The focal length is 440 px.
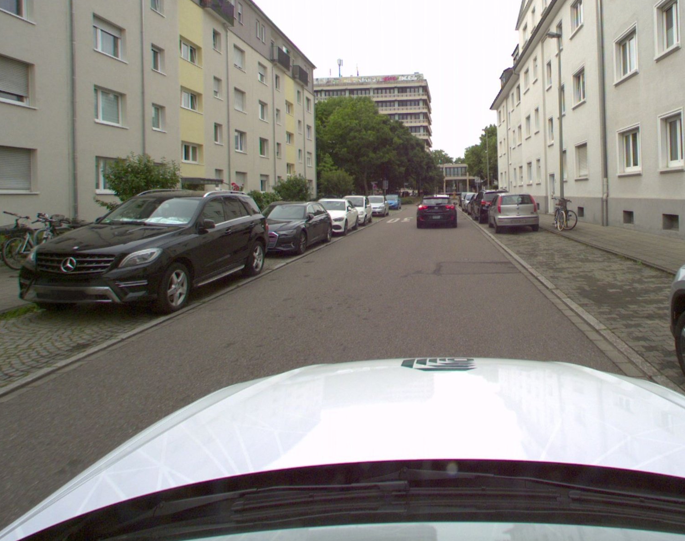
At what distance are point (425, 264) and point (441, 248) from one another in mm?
2655

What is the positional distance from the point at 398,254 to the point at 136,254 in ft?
20.9

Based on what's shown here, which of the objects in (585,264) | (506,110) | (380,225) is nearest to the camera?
(585,264)

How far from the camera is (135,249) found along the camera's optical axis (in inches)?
265

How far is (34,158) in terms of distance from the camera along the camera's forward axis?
53.8 feet

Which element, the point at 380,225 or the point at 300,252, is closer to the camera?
the point at 300,252

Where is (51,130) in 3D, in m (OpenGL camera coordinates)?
(-9.66, 4.81, -16.79)

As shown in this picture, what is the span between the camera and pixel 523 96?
2748 cm

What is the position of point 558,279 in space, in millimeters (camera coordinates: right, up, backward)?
(3686, -205, -7160)

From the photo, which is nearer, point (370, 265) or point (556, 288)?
point (556, 288)

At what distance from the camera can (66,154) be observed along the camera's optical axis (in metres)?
17.5

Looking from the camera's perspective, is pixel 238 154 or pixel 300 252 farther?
pixel 238 154

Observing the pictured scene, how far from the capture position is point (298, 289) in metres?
8.12

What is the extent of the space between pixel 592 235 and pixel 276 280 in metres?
9.33

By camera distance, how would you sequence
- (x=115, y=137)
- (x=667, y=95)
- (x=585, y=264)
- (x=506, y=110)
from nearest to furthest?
1. (x=585, y=264)
2. (x=667, y=95)
3. (x=115, y=137)
4. (x=506, y=110)

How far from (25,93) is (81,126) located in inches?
85.1

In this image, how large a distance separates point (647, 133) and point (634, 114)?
42.5 inches

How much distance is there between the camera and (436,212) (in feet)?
59.7

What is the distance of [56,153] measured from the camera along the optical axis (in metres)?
17.0

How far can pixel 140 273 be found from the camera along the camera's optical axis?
6.77m

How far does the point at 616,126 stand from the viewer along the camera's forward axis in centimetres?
1323

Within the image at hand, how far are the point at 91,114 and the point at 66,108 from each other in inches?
45.2

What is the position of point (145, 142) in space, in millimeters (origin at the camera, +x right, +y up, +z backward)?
(-8587, 5748, -21385)
